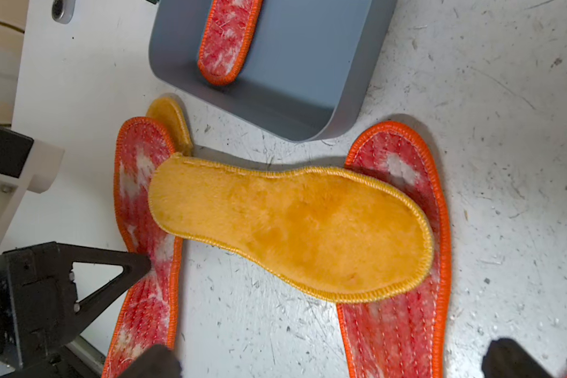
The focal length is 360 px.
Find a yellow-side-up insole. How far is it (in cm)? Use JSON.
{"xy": [332, 229], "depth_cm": 22.7}
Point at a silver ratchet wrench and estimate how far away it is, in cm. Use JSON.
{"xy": [63, 3], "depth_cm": 42.9}
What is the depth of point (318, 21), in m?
0.253
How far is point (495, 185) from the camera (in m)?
0.195
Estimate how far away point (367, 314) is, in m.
0.219
